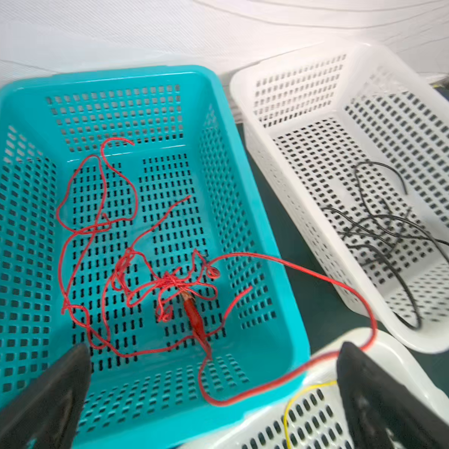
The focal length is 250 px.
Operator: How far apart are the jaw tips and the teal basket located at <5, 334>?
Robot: Something like 219 mm.
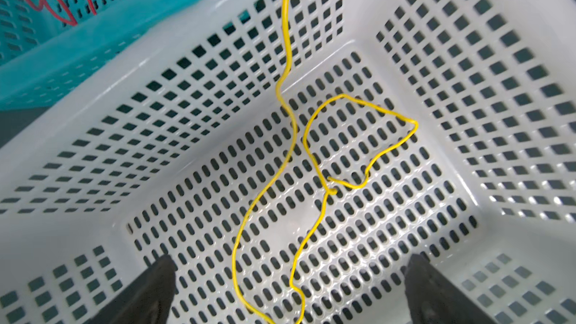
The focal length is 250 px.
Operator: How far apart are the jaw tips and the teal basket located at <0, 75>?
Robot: Something like 164 mm.
